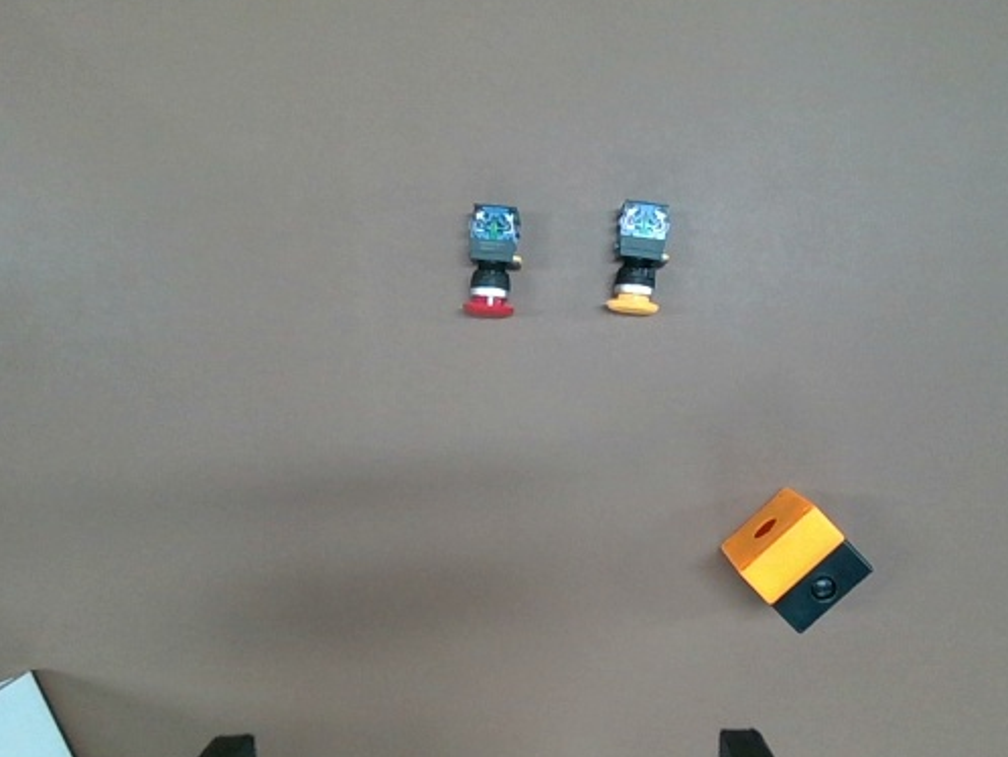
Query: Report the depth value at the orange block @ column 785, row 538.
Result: 55.5 cm.
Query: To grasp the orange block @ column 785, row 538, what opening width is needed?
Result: 7.1 cm.
